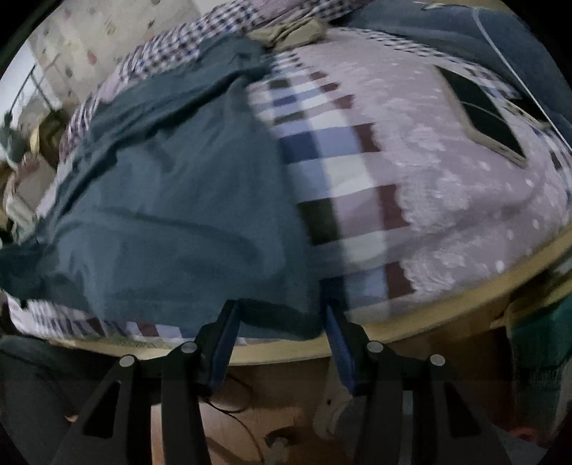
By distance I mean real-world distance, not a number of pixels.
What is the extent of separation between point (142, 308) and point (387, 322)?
17.0cm

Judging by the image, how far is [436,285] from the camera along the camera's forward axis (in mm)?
114

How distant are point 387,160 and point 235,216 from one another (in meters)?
0.10

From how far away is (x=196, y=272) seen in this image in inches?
4.68

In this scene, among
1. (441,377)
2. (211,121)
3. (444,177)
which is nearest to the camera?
(441,377)

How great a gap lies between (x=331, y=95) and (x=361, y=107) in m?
0.04

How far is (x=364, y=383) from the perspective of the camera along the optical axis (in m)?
0.06

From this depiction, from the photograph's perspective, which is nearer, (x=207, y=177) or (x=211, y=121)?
(x=207, y=177)

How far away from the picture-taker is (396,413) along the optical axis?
0.04 meters

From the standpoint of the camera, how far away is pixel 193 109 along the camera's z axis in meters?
0.20

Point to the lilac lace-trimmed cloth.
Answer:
[446,186]

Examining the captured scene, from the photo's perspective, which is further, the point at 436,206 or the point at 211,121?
the point at 211,121

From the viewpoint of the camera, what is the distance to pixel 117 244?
134 millimetres

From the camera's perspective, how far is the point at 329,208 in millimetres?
111

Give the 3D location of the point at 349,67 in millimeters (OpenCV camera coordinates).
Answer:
(76, -206, 178)

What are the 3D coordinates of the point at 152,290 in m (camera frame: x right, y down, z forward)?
(-0.086, 0.028, 0.125)

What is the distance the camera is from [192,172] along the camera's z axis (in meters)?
0.14

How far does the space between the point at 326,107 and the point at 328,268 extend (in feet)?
0.40
